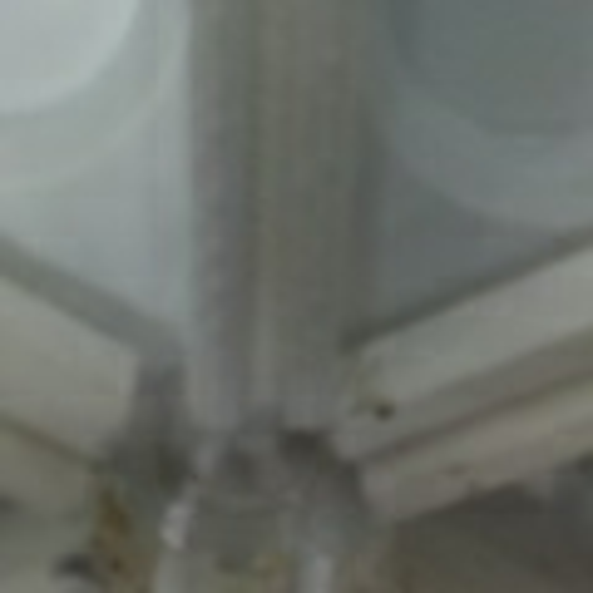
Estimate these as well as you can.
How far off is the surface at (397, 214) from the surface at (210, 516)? They're about 3 centimetres apart.
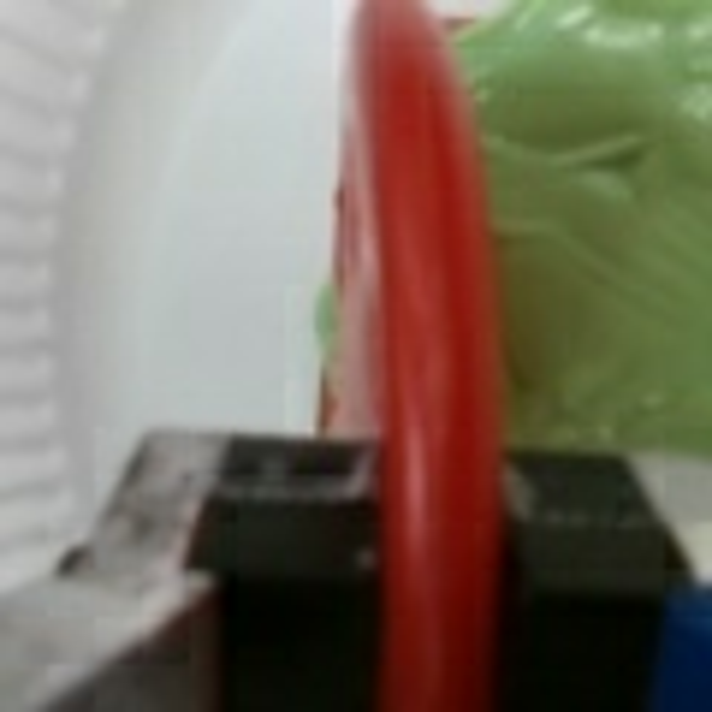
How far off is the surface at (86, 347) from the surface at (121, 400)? They're about 1 centimetre apart.
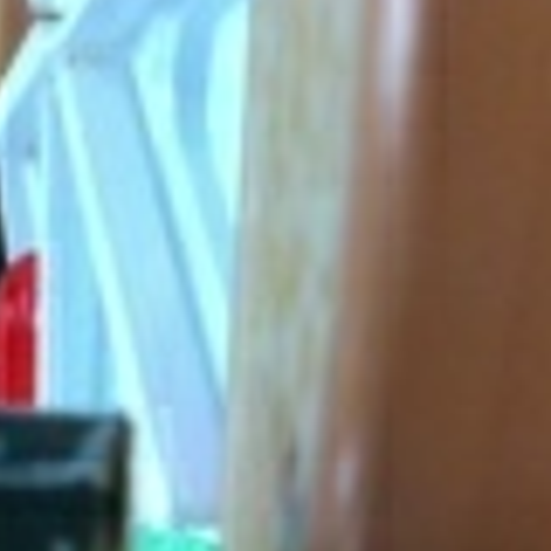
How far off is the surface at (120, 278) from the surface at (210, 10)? They're about 4 centimetres apart.
